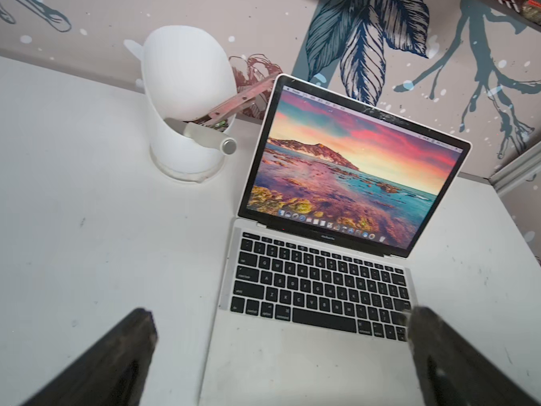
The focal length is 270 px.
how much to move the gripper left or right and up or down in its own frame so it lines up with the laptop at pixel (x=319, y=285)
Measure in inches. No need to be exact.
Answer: right: 2 in / down: 9 in
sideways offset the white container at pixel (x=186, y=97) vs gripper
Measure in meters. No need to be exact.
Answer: left: 0.14 m
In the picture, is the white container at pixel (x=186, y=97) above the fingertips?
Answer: yes
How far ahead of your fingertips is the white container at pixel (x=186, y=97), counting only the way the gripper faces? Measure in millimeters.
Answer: 327 mm
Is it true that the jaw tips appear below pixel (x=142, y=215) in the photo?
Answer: yes
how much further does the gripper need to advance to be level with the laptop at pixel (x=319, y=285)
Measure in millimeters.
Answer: 211 mm
